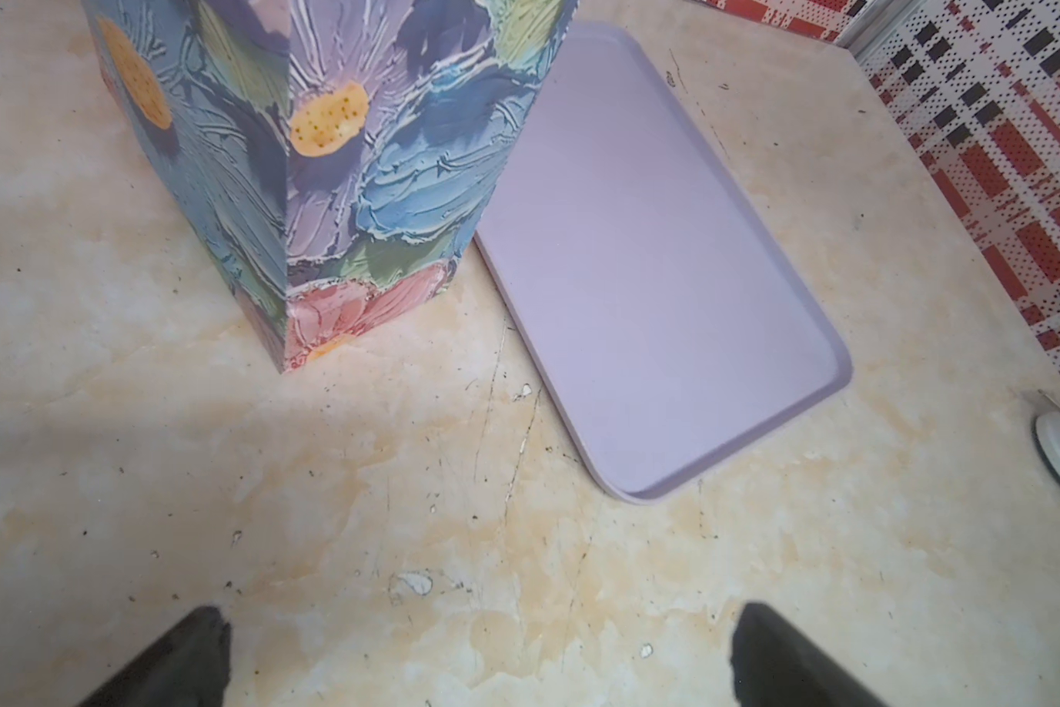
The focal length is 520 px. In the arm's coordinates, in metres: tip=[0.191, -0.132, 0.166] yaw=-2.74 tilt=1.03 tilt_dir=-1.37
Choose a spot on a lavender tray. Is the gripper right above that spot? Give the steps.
Lavender tray: at (681, 338)
Where the gripper would land: (361, 656)
Gap right in the image ~ 0.205 m
Gap up in the image ~ 0.183 m
Image right, in the arm's axes = (cos(yaw), sin(yaw)) = (cos(-2.74), sin(-2.74)) = (-0.920, -0.391)
Image up, in the arm's axes = (-sin(yaw), cos(yaw)) = (0.391, -0.920)
Move = gap right * image right + gap up * image up = 0.205 * (-0.920, -0.391) + 0.183 * (0.391, -0.920) = (-0.117, -0.249) m
Target = tip + move = (0.191, -0.132) + (-0.117, -0.249) = (0.074, -0.381) m
Length of the move = sqrt((-0.117)**2 + (-0.249)**2) = 0.275 m
Lined up (within 0.02 m)? 0.275 >= 0.02, so no
